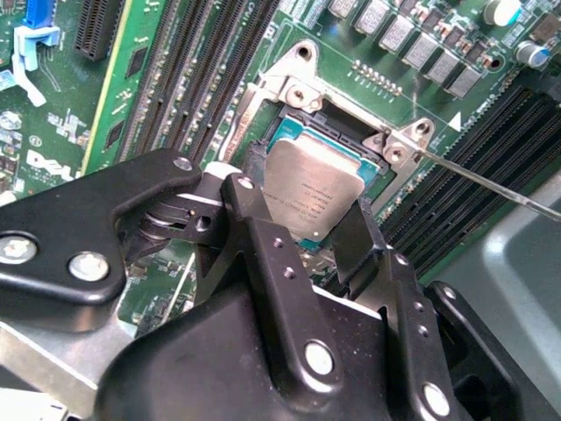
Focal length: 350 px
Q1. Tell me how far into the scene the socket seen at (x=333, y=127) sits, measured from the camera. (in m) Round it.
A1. About 0.14 m

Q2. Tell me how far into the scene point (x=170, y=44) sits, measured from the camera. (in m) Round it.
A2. About 0.12 m

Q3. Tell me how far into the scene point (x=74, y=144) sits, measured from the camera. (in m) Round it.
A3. About 0.15 m

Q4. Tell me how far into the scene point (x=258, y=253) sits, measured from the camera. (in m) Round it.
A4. About 0.08 m

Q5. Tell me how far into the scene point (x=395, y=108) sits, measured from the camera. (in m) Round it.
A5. About 0.13 m

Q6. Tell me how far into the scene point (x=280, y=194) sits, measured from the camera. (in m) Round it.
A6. About 0.15 m

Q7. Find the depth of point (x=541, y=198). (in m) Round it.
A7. About 0.15 m

